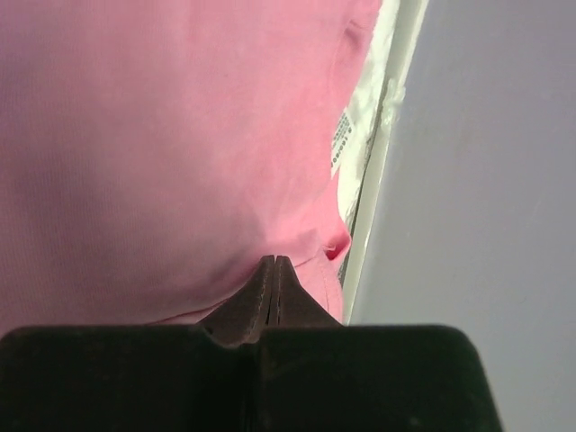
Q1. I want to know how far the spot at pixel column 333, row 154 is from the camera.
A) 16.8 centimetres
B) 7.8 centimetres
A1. A

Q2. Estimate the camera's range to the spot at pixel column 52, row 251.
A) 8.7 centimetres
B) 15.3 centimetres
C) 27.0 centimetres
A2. A

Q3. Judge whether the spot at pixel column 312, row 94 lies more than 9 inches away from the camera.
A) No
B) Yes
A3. A

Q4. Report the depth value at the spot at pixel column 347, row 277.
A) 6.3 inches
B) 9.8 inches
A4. B

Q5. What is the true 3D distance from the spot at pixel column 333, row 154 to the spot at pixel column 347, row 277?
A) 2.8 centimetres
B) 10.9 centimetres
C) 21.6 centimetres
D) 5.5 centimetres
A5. B

